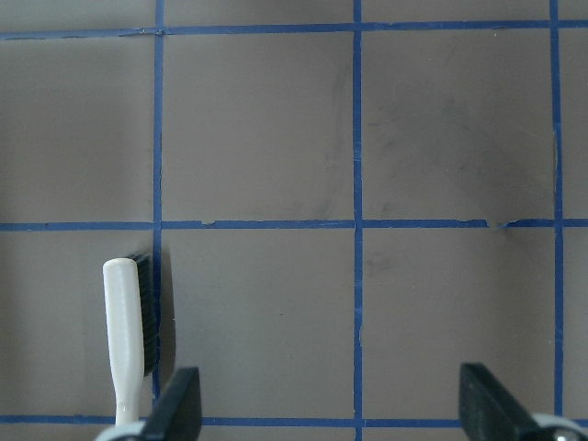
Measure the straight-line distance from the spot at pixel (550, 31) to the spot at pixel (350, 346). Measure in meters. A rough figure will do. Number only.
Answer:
0.45
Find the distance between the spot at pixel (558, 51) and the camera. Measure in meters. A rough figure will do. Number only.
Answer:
0.50
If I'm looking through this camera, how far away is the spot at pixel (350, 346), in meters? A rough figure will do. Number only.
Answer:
0.51
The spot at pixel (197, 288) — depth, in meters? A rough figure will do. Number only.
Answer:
0.51
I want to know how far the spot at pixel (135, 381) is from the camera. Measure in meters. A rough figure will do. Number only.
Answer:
0.46
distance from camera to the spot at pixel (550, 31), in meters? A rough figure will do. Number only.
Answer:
0.50
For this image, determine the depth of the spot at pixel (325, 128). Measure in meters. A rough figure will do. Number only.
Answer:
0.51
